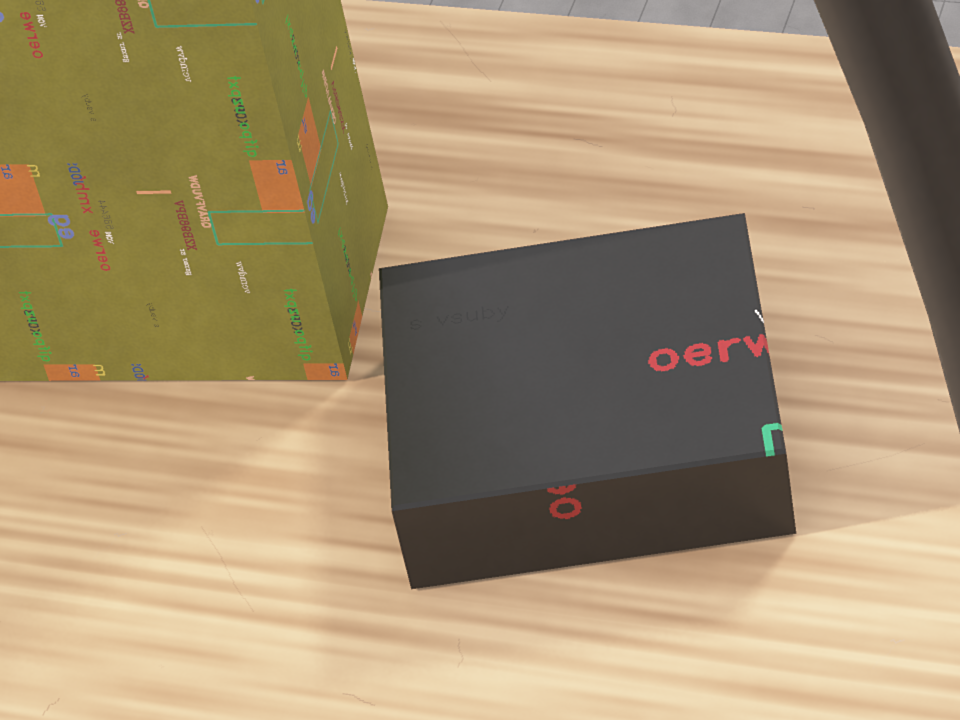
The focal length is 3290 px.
the box at (581, 403) distance from lens (millimetres): 682
measured distance the box at (581, 403) to the point at (527, 342) (millimetres): 23
the point at (258, 524) depth estimate (millimetres): 707
range the point at (258, 524) to the point at (353, 18) (millimetres): 170
the point at (353, 18) depth beyond the point at (527, 342) (millimetres): 129
depth of the point at (260, 5) (millimetres): 664
the point at (696, 481) depth (millimetres): 668
depth reading for the point at (535, 432) (millimetres): 678
